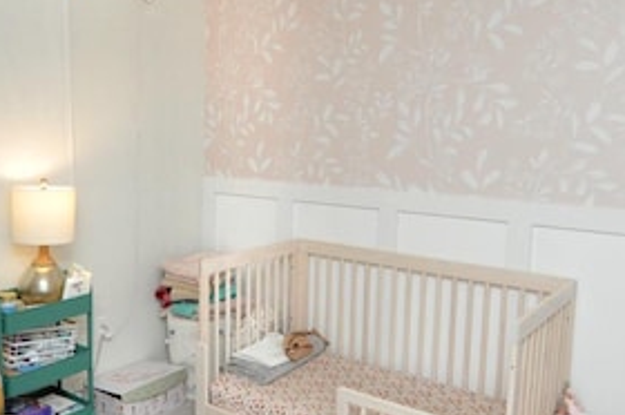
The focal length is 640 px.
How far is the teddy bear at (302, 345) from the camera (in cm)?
303.3
